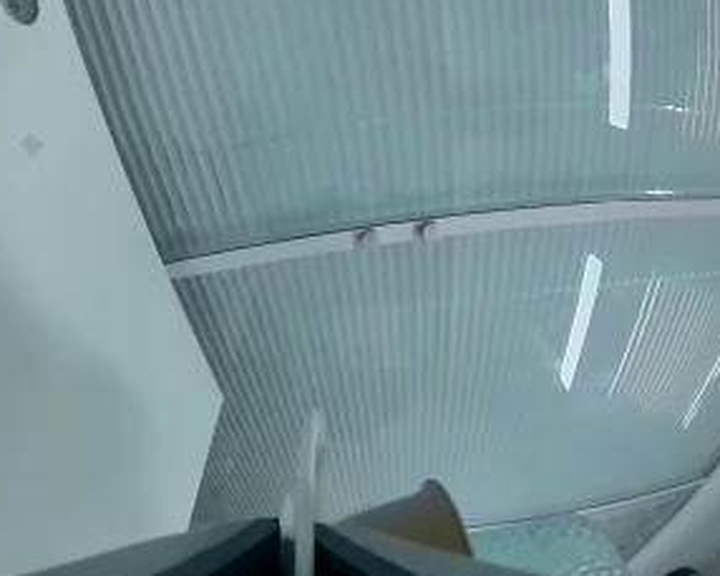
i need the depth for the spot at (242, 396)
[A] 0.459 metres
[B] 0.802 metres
B
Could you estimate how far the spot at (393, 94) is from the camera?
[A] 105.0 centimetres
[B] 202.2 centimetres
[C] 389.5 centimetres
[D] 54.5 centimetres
D
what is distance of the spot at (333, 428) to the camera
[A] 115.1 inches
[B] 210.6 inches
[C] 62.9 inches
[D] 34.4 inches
D
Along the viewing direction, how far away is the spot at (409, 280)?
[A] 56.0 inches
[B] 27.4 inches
B
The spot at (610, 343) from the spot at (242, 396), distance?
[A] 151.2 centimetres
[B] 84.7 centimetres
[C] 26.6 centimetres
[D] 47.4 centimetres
B
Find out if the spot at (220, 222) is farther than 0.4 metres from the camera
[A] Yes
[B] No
A
